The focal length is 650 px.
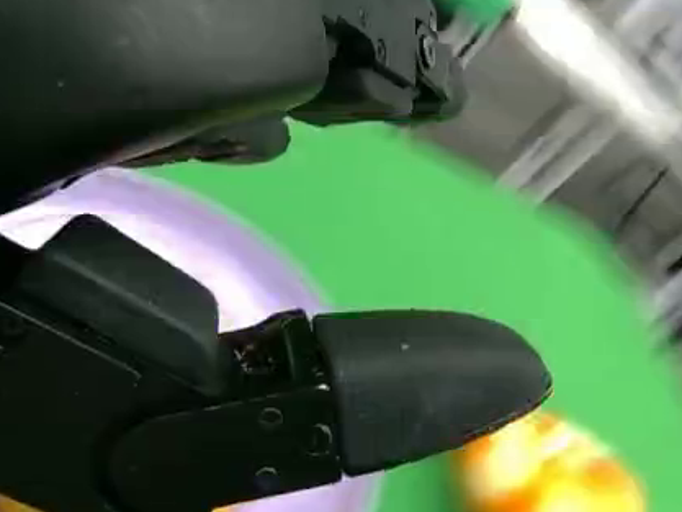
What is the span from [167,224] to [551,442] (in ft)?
0.729

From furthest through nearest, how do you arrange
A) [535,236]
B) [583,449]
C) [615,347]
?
[535,236] → [615,347] → [583,449]

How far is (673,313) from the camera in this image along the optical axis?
8.671 feet

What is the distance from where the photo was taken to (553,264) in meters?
0.587

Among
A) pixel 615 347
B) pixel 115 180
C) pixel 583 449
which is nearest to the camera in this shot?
pixel 115 180

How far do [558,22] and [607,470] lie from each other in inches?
49.64

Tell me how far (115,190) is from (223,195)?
0.279ft

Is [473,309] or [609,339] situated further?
[609,339]

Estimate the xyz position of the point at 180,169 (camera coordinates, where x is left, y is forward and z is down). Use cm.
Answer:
(8.8, 35.7, -4.8)

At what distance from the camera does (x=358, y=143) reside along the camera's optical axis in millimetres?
517

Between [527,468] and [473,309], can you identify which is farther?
[473,309]

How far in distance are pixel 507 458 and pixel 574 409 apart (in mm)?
157

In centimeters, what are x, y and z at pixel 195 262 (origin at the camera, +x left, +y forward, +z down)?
(6.8, 30.3, 0.3)

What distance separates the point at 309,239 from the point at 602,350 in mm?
286

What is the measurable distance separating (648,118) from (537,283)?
0.945 m

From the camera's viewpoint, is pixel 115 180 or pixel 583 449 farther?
pixel 583 449

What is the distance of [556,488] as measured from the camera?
289 mm

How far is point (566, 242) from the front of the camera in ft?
2.116

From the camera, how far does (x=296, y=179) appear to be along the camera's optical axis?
423mm

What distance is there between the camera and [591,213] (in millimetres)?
3578

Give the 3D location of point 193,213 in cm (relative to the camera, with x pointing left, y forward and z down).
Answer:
(6.9, 30.5, -2.0)

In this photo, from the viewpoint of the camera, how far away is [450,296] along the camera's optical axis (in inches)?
17.23

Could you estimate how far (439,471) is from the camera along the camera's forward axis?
0.317m
